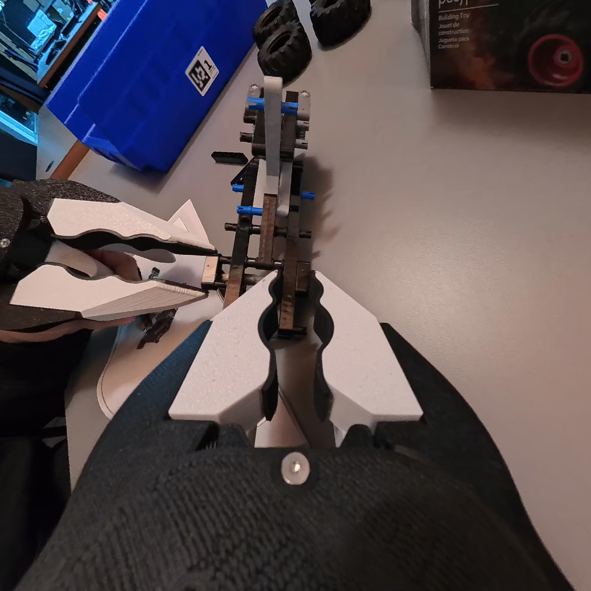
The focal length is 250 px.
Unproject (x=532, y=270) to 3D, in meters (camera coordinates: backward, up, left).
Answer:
(-0.115, 0.012, -0.110)

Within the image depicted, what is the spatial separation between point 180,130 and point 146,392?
367mm

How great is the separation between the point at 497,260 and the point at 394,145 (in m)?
0.11

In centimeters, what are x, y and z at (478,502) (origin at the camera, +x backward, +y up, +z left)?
(-4.8, -4.0, -3.5)

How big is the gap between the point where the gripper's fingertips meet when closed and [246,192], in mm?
62

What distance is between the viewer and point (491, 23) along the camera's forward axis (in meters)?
0.13

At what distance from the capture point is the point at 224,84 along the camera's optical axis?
33.8 centimetres

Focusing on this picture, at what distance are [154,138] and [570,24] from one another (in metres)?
0.36

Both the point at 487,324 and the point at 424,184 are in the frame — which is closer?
the point at 487,324

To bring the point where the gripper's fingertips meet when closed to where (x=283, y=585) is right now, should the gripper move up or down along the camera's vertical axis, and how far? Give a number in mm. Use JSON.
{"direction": "down", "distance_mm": 58}

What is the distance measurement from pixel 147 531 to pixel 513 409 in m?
0.13

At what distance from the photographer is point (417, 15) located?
0.19m

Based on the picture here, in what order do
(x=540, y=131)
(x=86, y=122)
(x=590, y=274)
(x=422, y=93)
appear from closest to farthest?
(x=590, y=274) < (x=540, y=131) < (x=422, y=93) < (x=86, y=122)

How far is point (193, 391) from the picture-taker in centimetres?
6.9

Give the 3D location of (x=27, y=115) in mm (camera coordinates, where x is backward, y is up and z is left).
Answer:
(-4044, 2939, 4375)

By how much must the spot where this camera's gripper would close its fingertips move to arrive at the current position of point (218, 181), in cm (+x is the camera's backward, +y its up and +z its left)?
(-11.6, 11.0, 8.4)

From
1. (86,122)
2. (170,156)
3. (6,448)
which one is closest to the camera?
(6,448)

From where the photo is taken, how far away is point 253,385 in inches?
2.75

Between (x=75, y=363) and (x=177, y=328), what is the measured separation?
0.17 meters

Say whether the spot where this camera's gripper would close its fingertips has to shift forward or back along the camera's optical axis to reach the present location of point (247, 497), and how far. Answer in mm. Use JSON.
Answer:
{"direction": "back", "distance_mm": 107}

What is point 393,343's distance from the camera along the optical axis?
0.08m

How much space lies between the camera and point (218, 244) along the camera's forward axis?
0.759 feet

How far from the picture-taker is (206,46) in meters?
0.30

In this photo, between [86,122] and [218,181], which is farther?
[86,122]

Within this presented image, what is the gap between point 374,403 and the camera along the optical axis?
6.6 centimetres

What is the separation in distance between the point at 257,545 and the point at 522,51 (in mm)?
228
